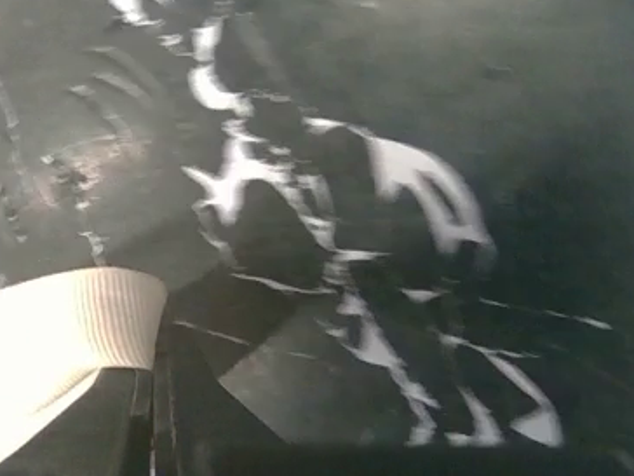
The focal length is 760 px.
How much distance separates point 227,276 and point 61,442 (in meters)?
0.082

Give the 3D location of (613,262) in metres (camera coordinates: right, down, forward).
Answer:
(0.047, 0.004, 0.133)

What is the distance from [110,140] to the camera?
162mm

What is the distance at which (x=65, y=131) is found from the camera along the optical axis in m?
0.166

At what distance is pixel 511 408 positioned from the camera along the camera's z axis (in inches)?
5.84

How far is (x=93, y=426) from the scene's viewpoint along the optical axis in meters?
0.087

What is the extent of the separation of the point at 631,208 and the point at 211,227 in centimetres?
7.7

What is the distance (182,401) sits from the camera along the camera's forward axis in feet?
0.317

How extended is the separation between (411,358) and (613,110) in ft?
0.186

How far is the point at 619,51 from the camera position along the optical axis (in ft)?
0.403

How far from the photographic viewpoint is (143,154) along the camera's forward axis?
16.0 centimetres

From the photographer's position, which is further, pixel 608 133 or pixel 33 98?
pixel 33 98

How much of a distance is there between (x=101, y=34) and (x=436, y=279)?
3.30 inches

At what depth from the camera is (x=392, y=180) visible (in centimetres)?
14.2

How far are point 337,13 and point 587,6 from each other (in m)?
0.039

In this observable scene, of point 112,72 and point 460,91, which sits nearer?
point 460,91

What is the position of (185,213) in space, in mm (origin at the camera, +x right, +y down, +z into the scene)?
(-29, -5, 161)

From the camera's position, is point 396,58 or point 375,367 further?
point 375,367

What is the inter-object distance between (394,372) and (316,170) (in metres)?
0.043

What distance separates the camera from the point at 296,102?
0.471ft

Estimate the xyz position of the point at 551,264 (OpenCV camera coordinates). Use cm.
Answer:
(3.8, 0.4, 13.7)
